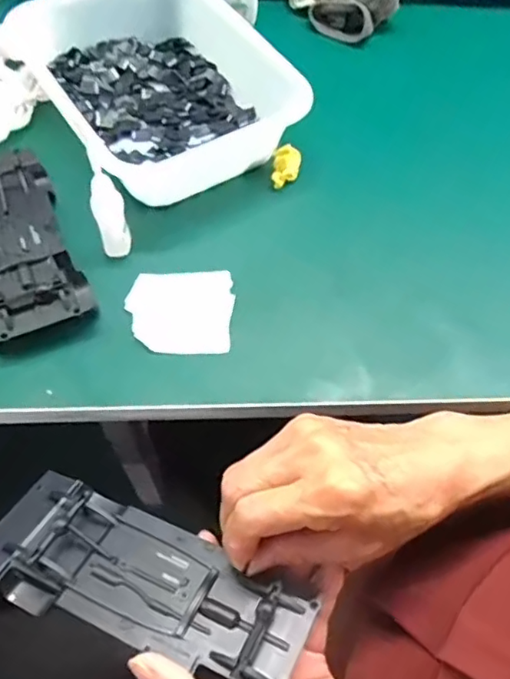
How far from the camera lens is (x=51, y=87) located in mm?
480

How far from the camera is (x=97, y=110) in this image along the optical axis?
1.746ft

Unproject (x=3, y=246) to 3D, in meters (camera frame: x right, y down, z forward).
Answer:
(-0.188, -0.069, 0.443)

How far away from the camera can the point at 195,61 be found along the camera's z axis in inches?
22.59

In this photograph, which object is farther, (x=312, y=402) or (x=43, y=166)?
(x=43, y=166)

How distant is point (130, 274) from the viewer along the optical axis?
46.1 centimetres

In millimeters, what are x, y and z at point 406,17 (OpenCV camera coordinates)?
(166, -350, 651)

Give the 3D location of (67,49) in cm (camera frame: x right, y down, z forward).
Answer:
(-17.6, -27.1, 56.3)

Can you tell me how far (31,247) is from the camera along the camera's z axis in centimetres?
44.4

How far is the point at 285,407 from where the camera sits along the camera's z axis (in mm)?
403

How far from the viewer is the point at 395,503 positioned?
0.959 feet

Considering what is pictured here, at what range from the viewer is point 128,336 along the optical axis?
0.427 m

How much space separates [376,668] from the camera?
1.056 ft

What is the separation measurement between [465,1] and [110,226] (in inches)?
20.38

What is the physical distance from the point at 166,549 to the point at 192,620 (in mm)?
45

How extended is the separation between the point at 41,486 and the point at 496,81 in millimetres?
692

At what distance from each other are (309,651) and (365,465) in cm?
12.0

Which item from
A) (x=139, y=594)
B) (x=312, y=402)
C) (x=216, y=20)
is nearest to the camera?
(x=139, y=594)

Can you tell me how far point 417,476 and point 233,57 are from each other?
417 millimetres

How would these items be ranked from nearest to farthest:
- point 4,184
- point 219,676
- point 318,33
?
point 219,676
point 4,184
point 318,33

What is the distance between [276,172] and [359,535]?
32.1 cm

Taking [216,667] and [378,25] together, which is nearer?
[216,667]

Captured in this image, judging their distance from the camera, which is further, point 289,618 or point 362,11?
point 362,11
